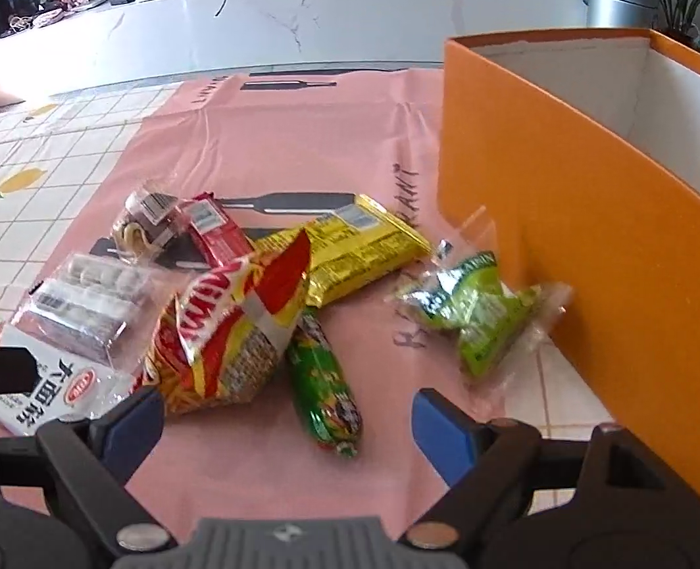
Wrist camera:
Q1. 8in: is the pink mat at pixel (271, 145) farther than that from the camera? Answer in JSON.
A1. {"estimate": true}

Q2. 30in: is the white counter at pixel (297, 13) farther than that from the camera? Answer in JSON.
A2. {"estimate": true}

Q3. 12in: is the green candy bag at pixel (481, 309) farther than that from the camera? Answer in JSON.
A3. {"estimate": false}

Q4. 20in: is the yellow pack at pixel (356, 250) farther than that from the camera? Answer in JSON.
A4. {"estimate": false}

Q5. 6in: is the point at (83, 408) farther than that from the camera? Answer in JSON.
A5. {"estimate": true}

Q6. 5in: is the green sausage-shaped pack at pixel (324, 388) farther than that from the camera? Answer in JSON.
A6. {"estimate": true}

